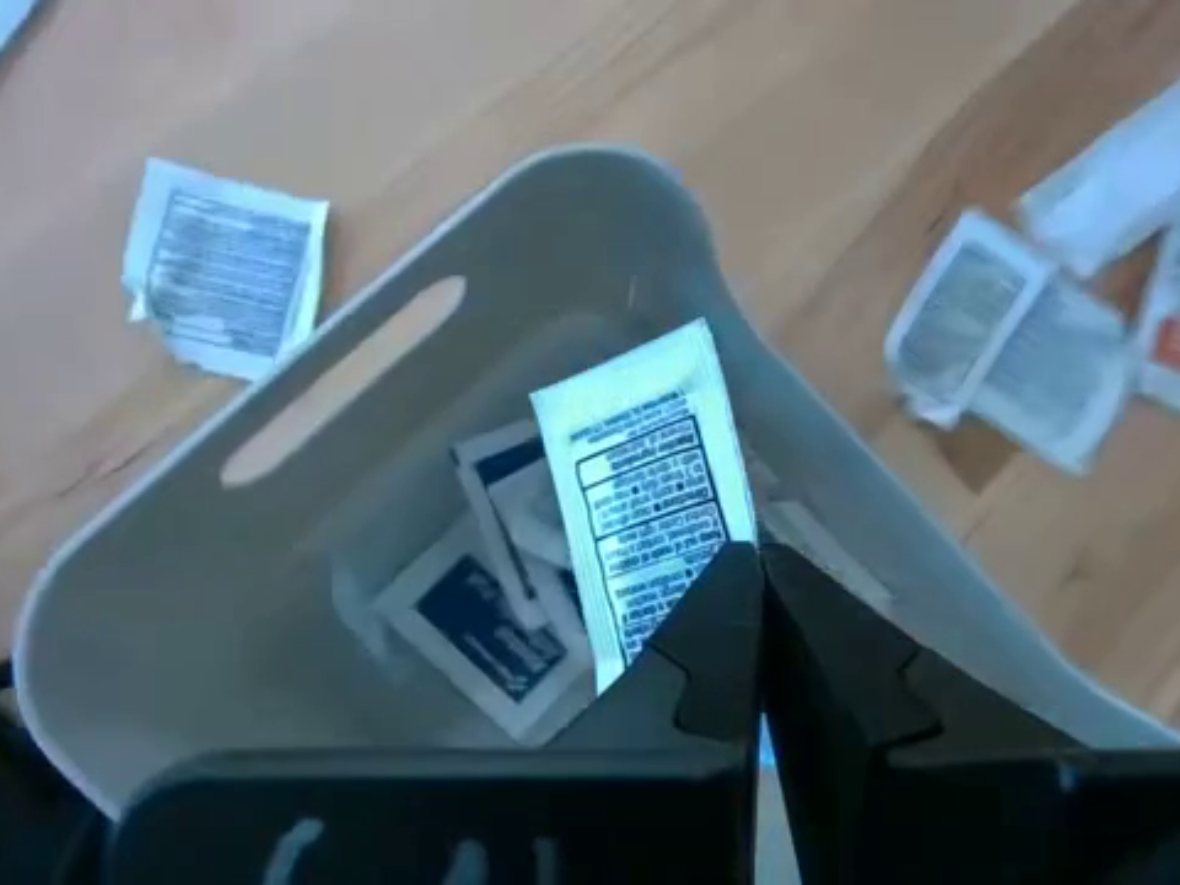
<question>What's the thin white packet at [984, 281]'s width? Answer in a sentence.</question>
<answer>The thin white packet at [984, 281] is approximately 3 cm in width.</answer>
